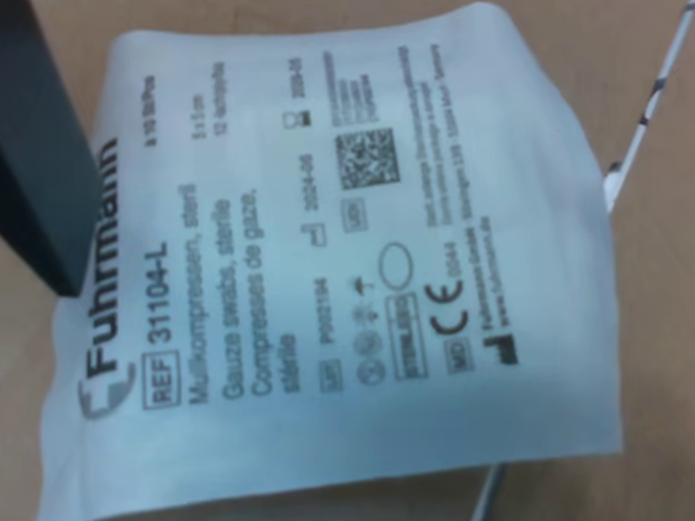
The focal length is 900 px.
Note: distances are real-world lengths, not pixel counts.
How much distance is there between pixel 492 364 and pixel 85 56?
3.95 inches

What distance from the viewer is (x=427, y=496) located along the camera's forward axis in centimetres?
13.5

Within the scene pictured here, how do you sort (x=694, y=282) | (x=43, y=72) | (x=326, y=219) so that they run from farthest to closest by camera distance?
(x=694, y=282), (x=326, y=219), (x=43, y=72)

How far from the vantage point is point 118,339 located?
120 mm

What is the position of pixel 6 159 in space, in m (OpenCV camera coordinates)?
(-0.035, -0.010, 0.095)

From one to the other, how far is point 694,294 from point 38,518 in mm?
107

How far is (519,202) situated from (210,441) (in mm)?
51

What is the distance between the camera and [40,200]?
103 millimetres

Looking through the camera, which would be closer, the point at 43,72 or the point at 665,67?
the point at 43,72

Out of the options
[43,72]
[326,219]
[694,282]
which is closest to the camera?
[43,72]

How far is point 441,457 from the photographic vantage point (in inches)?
4.37

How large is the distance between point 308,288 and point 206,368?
0.056ft

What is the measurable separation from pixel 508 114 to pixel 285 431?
5.4 centimetres

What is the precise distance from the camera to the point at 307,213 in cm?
12.4

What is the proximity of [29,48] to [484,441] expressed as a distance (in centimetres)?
6.9

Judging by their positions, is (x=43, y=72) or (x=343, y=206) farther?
(x=343, y=206)

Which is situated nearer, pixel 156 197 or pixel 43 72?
pixel 43 72

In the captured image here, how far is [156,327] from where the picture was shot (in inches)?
4.72

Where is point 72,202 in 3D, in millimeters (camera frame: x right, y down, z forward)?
(-34, -7, 114)

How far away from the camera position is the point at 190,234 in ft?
0.407

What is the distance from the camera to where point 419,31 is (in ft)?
0.456

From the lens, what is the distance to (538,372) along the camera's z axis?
0.112 meters

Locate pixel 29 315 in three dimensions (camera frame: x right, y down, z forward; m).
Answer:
(-0.051, 0.009, 0.148)
